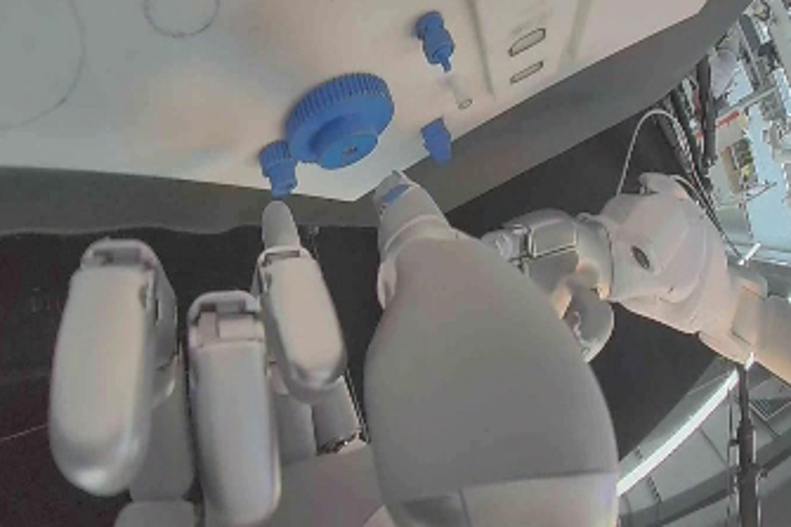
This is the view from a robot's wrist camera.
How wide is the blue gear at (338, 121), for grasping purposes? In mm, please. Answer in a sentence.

Width-wise, the blue gear at (338, 121) comes in at 56 mm.

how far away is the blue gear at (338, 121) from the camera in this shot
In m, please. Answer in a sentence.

The blue gear at (338, 121) has a depth from the camera of 0.150 m.

